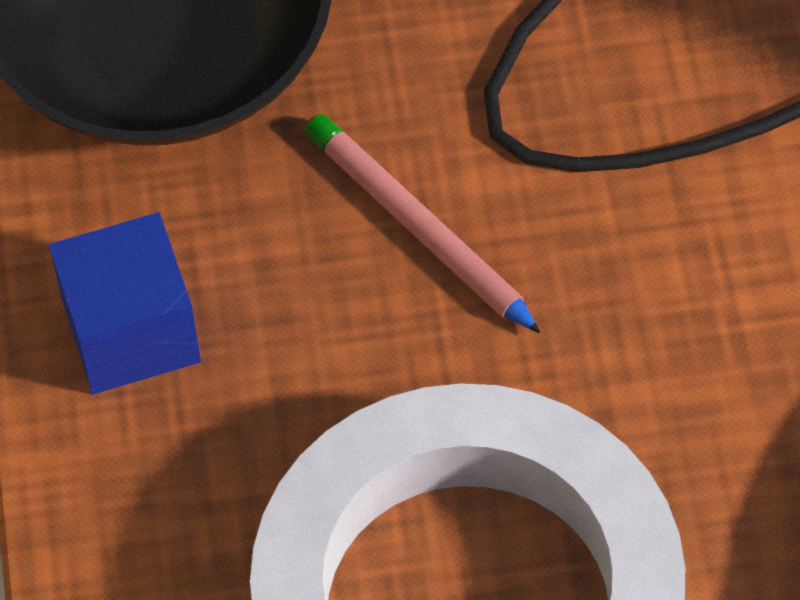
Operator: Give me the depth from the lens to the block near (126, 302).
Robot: 85.2 cm
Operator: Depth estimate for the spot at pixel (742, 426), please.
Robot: 86.4 cm
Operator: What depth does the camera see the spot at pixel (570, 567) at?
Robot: 84.4 cm
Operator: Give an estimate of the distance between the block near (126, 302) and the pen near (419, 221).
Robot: 9.2 cm
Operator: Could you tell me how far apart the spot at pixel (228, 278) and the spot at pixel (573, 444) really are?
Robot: 12.0 cm
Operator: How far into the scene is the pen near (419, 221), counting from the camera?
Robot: 89.1 cm
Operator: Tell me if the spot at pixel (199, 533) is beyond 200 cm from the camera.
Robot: no
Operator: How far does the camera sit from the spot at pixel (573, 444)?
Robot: 83.5 cm
